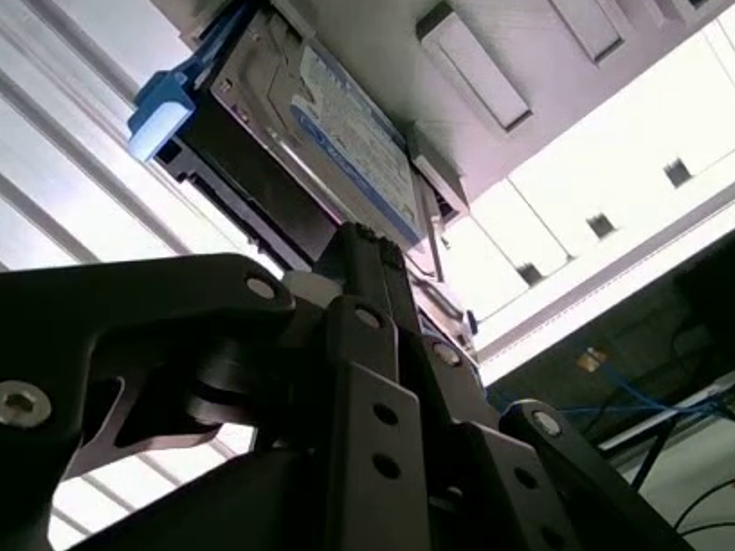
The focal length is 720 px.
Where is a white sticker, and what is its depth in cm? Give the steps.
Position in the image: (341, 119)
Edge pixels: (301, 73), (417, 207)
Apparent size = sqrt((417 - 301)^2 + (207 - 73)^2) = 177 px
True size ≈ 5.8 cm
Distance = focal length * true size / apparent size = 720 * 5.8 / 177 = 23.6 cm
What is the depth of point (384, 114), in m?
0.30
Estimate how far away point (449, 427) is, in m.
0.11
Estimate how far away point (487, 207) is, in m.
0.34
